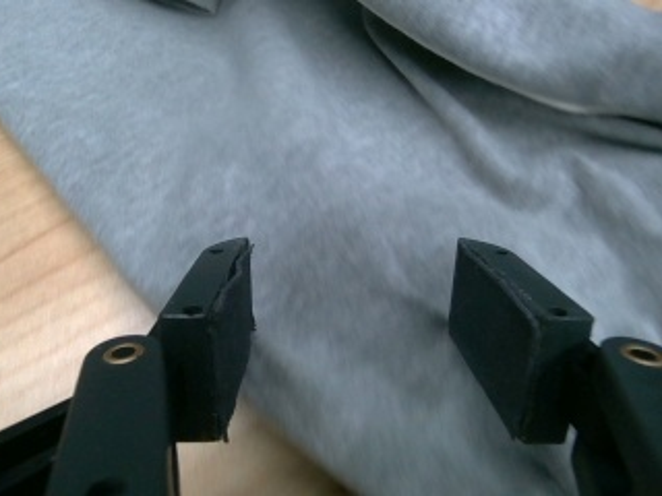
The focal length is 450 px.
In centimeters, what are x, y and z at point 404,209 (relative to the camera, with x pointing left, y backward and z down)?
(-2.0, -12.8, -1.1)

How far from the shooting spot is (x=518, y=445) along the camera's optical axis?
0.093 meters

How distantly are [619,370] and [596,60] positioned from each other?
0.116m

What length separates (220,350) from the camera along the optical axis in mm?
73

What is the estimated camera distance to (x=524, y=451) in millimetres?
93

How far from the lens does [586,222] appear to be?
129 mm

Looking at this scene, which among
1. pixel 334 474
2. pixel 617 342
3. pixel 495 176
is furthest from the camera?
pixel 495 176

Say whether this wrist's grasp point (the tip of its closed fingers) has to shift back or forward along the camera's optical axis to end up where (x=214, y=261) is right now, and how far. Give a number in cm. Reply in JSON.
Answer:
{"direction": "back", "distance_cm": 2.5}

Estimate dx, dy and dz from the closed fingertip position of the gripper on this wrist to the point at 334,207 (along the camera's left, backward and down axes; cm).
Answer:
(0.3, -1.4, -1.9)

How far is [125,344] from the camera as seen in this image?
6.8 cm

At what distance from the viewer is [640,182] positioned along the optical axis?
0.137m

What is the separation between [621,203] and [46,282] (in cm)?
16.8

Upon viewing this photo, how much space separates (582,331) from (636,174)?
0.093 meters

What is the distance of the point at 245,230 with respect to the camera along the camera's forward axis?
12.7cm

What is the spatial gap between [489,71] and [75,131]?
0.464ft

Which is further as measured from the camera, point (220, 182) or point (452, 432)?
point (220, 182)

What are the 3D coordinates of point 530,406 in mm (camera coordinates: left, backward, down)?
(-32, -75, 26)

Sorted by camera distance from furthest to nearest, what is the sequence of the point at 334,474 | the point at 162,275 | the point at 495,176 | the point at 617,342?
the point at 495,176
the point at 162,275
the point at 334,474
the point at 617,342

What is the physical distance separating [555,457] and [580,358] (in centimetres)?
3.2

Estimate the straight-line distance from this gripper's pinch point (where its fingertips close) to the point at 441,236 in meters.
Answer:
0.029

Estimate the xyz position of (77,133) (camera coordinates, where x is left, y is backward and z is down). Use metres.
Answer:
(0.091, -0.156, -0.041)

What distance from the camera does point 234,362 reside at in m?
0.084

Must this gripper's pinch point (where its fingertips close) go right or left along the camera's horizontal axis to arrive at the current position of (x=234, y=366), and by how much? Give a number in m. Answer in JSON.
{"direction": "left", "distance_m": 0.022}

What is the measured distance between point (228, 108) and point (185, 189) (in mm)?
40

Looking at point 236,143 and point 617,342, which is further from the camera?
point 236,143

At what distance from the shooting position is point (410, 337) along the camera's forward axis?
0.105m

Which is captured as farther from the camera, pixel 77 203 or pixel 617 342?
pixel 77 203
